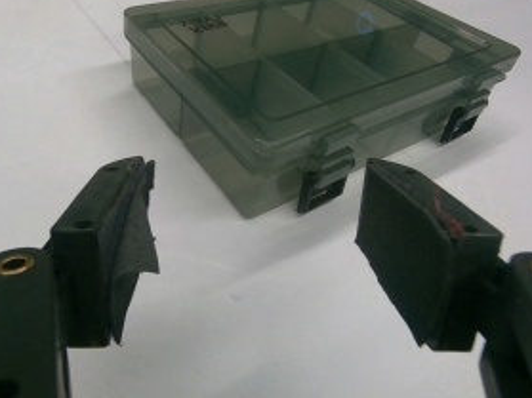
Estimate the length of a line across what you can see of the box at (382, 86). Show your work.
Physical span: about 21.2 cm
Opposite edges: (161, 117), (512, 68)
Apparent span = sqrt((512 - 161)^2 + (117 - 68)^2) = 354 px
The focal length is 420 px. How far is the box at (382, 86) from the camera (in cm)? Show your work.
Distance = focal length * physical span / apparent span = 420 * 21.2 / 354 = 25.2 cm
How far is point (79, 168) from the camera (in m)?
0.21
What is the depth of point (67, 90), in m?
0.25
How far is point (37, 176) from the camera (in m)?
0.20
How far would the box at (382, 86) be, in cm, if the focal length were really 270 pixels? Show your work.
Distance = focal length * physical span / apparent span = 270 * 21.2 / 354 = 16.2 cm
